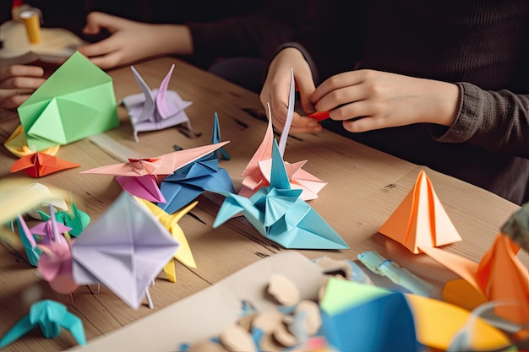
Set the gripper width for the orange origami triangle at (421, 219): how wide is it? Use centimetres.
Somewhere near 6.8 cm.
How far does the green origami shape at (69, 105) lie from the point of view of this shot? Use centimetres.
Estimated at 84.8 cm.
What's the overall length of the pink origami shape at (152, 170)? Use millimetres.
About 139 mm.
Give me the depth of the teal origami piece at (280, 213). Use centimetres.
71.6 cm.
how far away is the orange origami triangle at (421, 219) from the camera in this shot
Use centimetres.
Somewhere near 70.7 cm.
